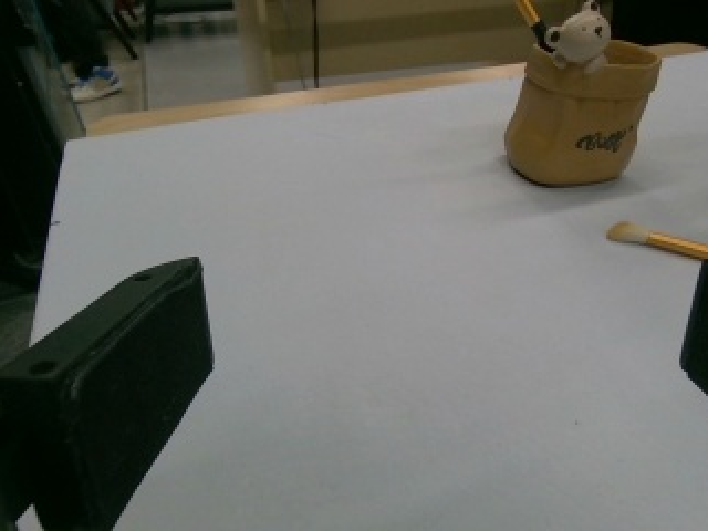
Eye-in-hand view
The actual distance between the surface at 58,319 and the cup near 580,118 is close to 29.6 centimeters.
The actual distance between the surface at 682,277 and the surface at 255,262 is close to 22.1 centimeters.
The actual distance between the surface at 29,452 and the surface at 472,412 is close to 14.8 centimeters.
